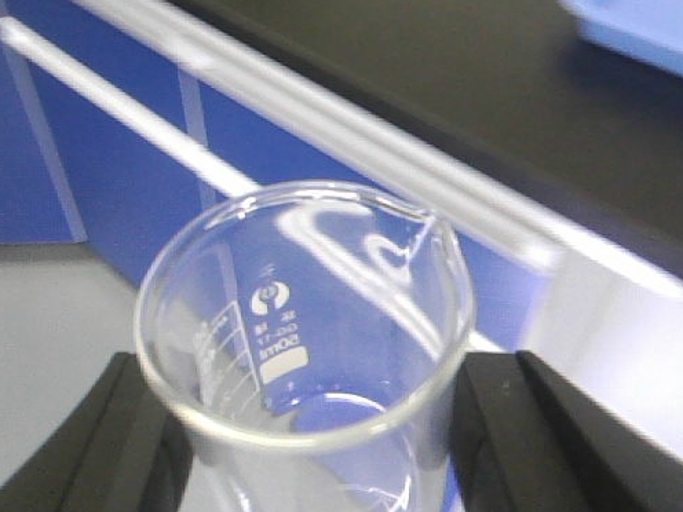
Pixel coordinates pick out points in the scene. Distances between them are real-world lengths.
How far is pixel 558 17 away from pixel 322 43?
0.187 m

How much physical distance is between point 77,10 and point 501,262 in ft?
1.777

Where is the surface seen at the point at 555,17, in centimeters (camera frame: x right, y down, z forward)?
(16.5, -18.5, 52.6)

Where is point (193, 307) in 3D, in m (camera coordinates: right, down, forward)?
(-0.025, 0.009, 0.116)

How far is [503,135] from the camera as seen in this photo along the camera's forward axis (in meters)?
0.431

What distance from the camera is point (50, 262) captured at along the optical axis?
1271mm

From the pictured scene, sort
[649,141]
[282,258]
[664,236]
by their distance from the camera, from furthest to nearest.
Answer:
[649,141] → [664,236] → [282,258]

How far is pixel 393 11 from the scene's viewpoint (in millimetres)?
524

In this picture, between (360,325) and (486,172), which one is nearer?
(360,325)

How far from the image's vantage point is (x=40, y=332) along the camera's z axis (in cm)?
117.0

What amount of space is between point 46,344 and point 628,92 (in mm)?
1012

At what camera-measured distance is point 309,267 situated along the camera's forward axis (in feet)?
0.427

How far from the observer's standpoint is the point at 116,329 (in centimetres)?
117.8

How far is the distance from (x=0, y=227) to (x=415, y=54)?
920 millimetres

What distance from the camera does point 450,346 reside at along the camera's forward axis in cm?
11.1

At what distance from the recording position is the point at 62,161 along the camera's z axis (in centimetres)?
102.5

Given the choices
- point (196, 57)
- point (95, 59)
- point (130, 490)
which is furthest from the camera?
point (95, 59)

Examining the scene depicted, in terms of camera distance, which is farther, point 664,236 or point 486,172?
point 486,172

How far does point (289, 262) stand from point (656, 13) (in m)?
0.522

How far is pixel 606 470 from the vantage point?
0.080 meters

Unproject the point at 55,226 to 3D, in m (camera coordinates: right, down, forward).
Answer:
(-0.486, -0.051, 1.151)

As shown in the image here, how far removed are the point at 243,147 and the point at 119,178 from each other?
32.7 cm

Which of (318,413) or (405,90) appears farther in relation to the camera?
(405,90)
